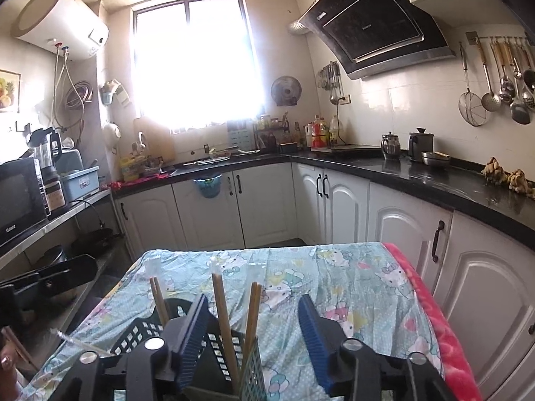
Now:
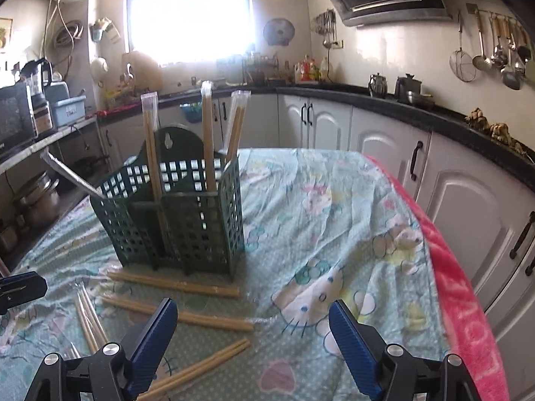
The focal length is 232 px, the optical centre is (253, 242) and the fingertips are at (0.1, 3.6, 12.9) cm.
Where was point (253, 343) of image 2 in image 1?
out of view
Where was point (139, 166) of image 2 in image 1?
[155, 324]
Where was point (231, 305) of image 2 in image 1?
out of view
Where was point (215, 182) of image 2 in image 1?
[235, 366]
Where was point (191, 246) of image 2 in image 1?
out of view
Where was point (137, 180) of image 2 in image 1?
[154, 333]
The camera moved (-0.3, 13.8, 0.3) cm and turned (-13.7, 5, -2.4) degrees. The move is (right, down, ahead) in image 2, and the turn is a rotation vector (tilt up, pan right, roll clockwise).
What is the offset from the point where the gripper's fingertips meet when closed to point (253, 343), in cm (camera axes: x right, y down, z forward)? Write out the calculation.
In image 1: out of view, so can't triangulate
Depth by eye ~ 20.0 cm
Right of the camera ~ 0.0 cm
Down from the camera ~ 9.3 cm
Offset = (right, down, depth) - fingertips = (0.0, 9.3, 20.0) - (0.1, 3.6, 12.9) = (-0.1, 5.7, 7.1) cm
Would closing now pinch that exact spot? no
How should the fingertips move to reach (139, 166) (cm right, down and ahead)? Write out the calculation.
In image 1: (155, 324)
Lens distortion: too large to triangulate
Depth by eye ~ 27.3 cm
Right of the camera ~ -15.3 cm
Down from the camera ~ -10.3 cm
Offset = (right, down, depth) - fingertips = (-15.3, -10.3, 27.3) - (0.1, 3.6, 12.9) = (-15.4, -13.9, 14.4) cm
Would closing now pinch that exact spot? no
